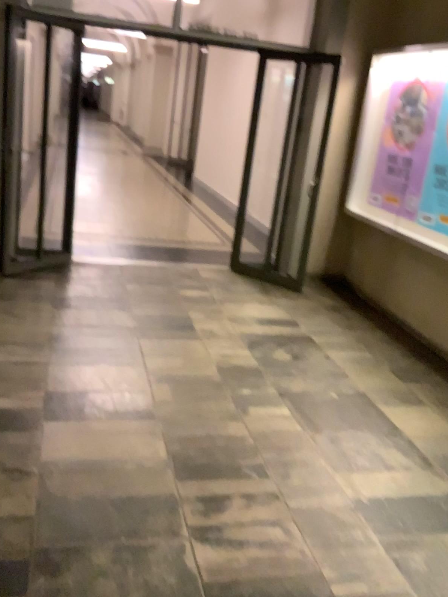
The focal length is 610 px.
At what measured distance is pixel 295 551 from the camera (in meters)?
2.37

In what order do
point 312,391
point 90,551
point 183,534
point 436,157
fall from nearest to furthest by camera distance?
point 90,551, point 183,534, point 312,391, point 436,157

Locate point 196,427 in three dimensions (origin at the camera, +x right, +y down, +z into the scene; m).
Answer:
(-0.14, 0.66, 3.15)

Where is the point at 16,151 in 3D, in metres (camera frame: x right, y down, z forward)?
(-1.66, -1.17, 4.75)

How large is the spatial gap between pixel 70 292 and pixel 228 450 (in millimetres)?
2358

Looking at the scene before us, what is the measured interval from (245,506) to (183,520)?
0.29 meters

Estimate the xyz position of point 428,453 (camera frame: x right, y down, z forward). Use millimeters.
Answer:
(1060, 802, 3215)

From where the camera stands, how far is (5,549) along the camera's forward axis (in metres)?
2.17

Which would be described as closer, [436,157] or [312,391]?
[312,391]

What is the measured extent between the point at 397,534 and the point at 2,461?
5.55ft

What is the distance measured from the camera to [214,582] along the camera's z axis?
2.16 m

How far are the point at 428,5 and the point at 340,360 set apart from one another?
115 inches

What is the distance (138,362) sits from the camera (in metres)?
3.78

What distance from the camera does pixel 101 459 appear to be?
109 inches

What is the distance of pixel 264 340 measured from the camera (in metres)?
4.45

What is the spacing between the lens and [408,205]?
4.90m

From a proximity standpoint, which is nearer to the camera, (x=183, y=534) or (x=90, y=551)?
(x=90, y=551)

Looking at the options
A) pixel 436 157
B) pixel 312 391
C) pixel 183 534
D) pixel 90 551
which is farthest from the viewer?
pixel 436 157

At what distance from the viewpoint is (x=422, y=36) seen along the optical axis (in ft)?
15.7

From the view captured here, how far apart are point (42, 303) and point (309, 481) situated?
2.56m

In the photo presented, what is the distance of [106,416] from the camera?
313 centimetres

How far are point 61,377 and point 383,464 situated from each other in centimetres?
180
